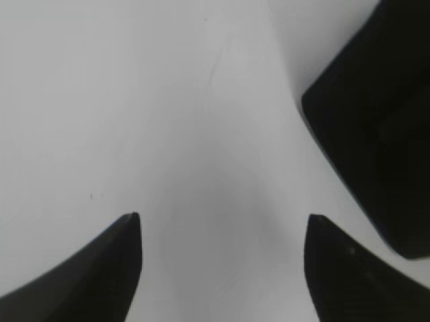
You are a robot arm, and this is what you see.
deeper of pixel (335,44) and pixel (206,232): pixel (335,44)
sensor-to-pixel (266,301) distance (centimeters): 26
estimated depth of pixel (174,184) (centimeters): 29
